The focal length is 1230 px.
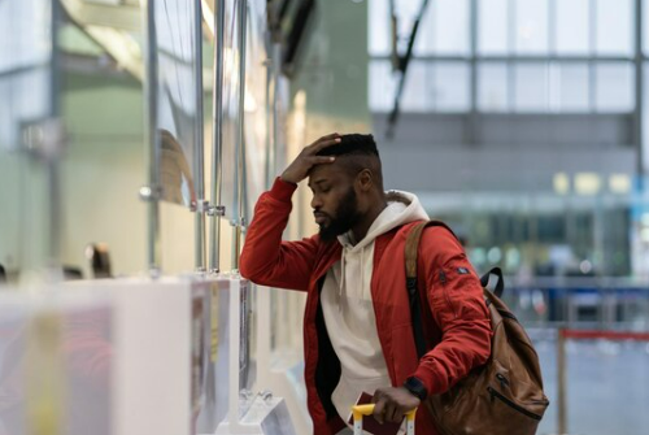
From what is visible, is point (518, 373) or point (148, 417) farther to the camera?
point (518, 373)

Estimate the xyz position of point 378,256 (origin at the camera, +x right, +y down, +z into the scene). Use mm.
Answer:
(171, 124, 3931)

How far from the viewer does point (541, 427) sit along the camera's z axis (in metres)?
11.6

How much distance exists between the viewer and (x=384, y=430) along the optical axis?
3.91m

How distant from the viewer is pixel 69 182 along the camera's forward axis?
106 inches

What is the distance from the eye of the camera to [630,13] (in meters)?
32.1

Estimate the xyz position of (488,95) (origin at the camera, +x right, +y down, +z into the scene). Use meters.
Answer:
(4.24, -3.15, 31.94)

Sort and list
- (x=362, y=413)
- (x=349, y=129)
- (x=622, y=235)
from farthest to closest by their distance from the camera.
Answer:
(x=622, y=235) > (x=349, y=129) > (x=362, y=413)

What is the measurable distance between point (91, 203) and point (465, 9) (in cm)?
2979

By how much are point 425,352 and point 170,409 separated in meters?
1.19

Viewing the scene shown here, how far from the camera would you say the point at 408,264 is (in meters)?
3.77

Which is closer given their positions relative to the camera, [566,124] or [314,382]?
[314,382]

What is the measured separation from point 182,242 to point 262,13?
4.09 metres

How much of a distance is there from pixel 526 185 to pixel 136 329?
28.6 meters

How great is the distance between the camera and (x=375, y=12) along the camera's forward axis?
32.8 metres

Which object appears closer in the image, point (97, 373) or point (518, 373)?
point (97, 373)

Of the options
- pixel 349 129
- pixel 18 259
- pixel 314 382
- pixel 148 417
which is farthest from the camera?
pixel 349 129

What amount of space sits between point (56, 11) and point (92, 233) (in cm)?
56

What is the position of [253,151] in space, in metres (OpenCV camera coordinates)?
(-0.39, -0.36, 6.73)

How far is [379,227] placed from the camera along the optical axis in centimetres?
393

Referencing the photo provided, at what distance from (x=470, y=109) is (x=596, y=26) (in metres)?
3.92

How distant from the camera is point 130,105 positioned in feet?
9.98

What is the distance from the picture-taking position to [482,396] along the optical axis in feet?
12.0
